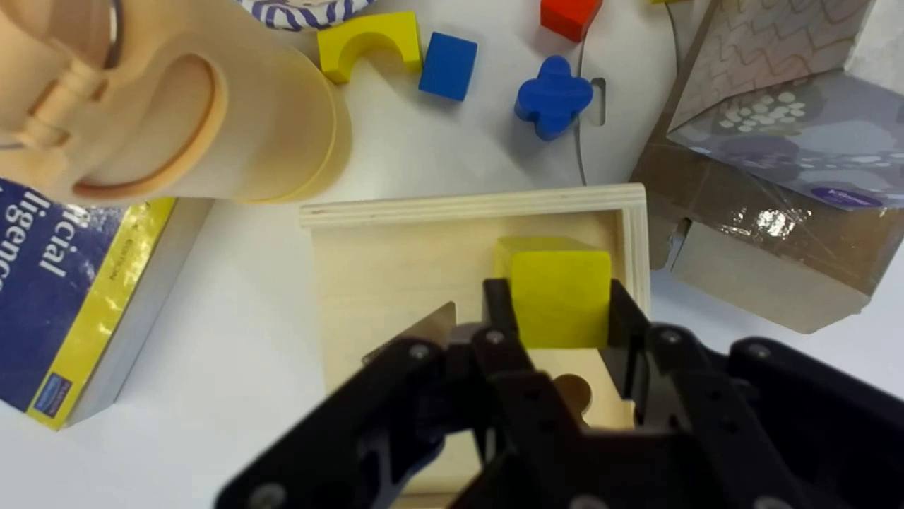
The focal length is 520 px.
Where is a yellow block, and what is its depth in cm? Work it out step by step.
Pixel: (561, 300)
Endpoints: (511, 292), (609, 292)
Apparent size = 609 - 511 = 98 px
Real size ~ 2.9 cm
Depth = focal length * real size / apparent size = 520 * 2.9 / 98 = 15.4 cm
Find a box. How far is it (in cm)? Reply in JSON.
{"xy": [381, 268], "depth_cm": 21.2}
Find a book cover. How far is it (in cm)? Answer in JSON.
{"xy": [61, 297], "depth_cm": 30.6}
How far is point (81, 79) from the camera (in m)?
0.117
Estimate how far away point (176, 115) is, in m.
0.150
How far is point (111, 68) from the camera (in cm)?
12.7
